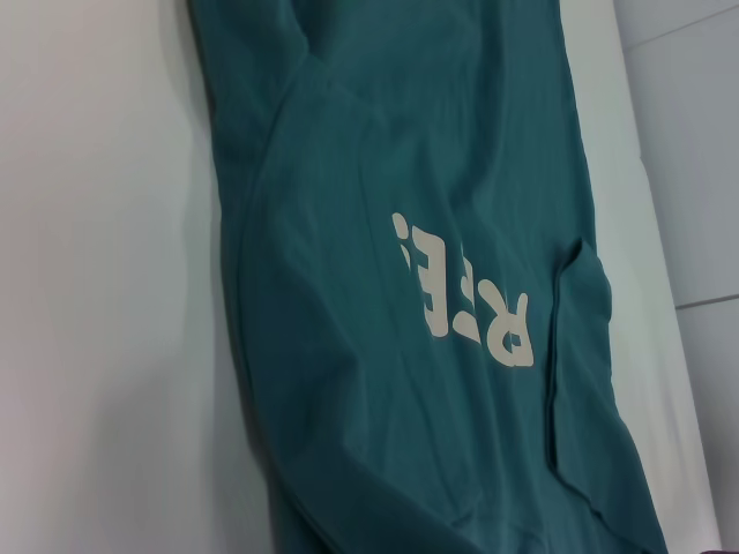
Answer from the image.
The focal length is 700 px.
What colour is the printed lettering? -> Off-white
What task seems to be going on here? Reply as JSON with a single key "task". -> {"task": "handling a piece of clothing, possibly folding or flattening it"}
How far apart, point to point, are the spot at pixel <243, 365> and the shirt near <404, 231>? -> Straight line: 129mm.
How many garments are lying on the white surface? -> One
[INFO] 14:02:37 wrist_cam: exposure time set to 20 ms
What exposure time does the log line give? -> 20 ms
